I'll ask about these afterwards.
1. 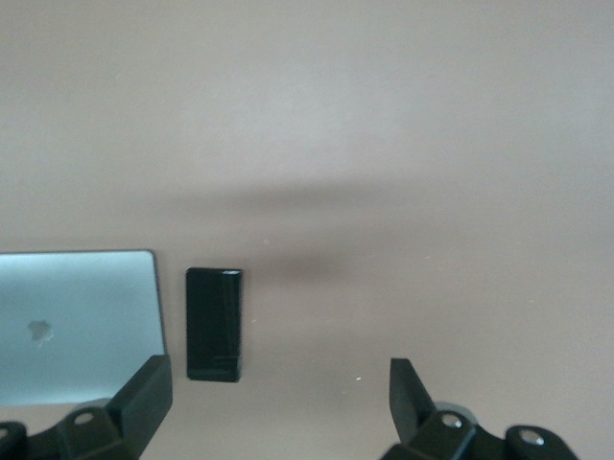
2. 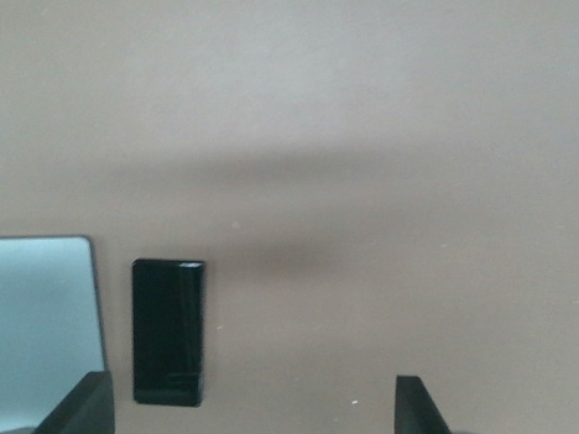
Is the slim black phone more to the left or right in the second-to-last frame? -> Left.
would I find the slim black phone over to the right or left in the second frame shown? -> Left.
